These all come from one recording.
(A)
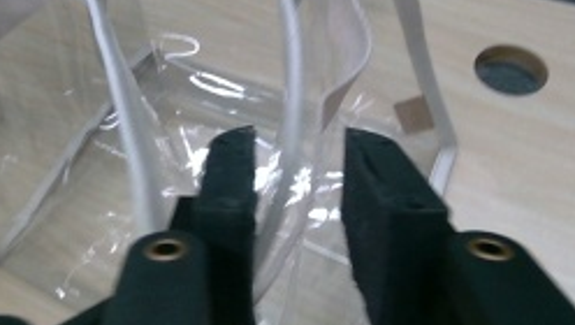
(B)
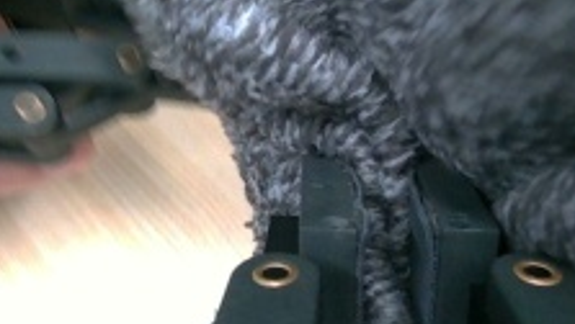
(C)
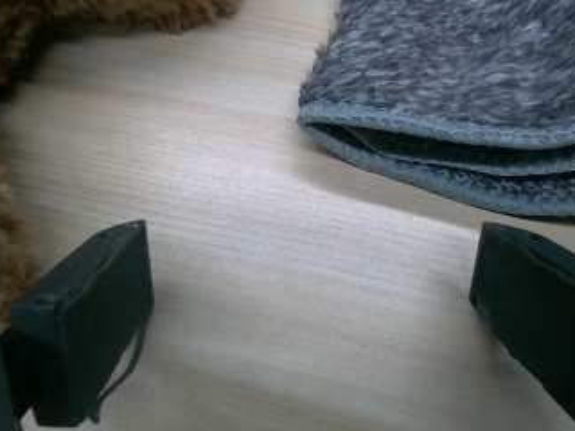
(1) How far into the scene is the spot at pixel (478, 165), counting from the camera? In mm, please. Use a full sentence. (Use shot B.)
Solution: From the look of it, the spot at pixel (478, 165) is 86mm from the camera.
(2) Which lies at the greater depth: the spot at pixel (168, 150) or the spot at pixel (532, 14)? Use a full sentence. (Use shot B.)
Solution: When the spot at pixel (168, 150) and the spot at pixel (532, 14) are compared by camera distance, the farther is the spot at pixel (168, 150).
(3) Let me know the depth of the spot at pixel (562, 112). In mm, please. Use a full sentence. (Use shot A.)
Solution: Relative to the camera, the spot at pixel (562, 112) sits at a depth of 345mm.
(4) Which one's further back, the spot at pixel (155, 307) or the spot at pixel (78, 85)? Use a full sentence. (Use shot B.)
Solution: Between the spot at pixel (155, 307) and the spot at pixel (78, 85), the object deeper in the scene is the spot at pixel (155, 307).
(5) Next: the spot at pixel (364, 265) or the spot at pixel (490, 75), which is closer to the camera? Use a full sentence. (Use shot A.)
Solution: In the comparison between the spot at pixel (364, 265) and the spot at pixel (490, 75), the closer to the camera is the spot at pixel (364, 265).
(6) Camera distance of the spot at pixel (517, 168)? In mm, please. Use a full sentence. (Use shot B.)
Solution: The z-distance from the camera to the spot at pixel (517, 168) is 84mm.
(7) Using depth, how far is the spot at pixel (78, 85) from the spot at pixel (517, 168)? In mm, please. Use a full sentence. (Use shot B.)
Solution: In the real scene, the spot at pixel (78, 85) and the spot at pixel (517, 168) are separated by 87mm, point to point.
